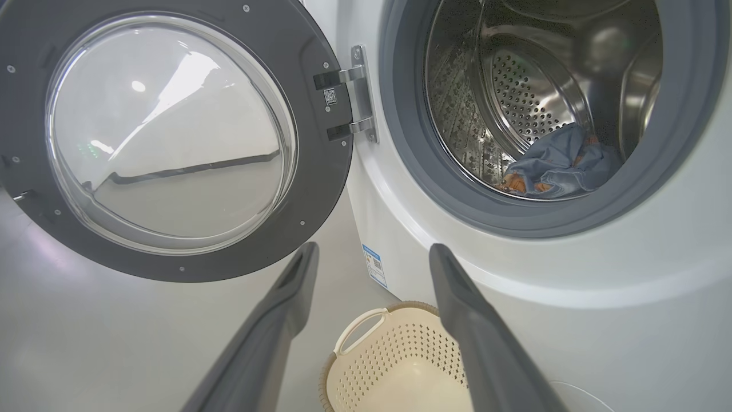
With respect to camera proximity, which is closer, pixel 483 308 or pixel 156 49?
pixel 483 308

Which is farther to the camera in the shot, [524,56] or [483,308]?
[524,56]

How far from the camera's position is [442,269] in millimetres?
92

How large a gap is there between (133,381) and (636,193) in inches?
35.24

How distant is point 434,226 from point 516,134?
346mm

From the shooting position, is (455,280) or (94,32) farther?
(94,32)

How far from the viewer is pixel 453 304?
0.273 feet

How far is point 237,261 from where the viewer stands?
47.7cm

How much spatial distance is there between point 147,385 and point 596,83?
1070mm

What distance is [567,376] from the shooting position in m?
0.358

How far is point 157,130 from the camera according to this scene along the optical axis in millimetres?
351

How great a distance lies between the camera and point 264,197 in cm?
44.1

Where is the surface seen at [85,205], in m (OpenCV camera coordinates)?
(-0.375, -0.032, 0.361)

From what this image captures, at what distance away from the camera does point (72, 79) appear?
0.301m

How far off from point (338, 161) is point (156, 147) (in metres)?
0.249

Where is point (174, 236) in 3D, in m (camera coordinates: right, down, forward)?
(-0.294, 0.011, 0.425)

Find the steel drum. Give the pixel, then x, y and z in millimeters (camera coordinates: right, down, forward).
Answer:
(514, 86), at (323, -310, 598)

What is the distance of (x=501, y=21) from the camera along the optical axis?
0.556m
